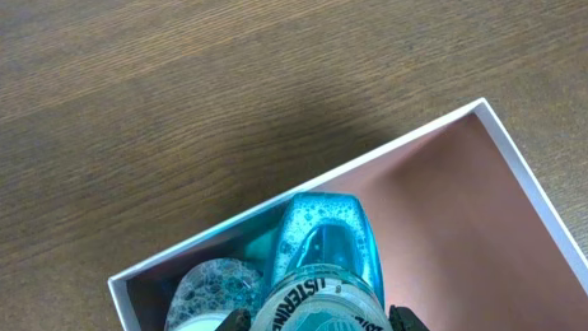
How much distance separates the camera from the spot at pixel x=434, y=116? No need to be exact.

About 29 cm.

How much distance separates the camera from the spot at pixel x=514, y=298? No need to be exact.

About 25 cm.

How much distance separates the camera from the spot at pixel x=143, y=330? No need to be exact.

About 18 cm.

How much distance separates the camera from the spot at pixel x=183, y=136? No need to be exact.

About 30 cm.

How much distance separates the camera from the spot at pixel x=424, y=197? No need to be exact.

About 27 cm.

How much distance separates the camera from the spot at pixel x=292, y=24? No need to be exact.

About 31 cm.

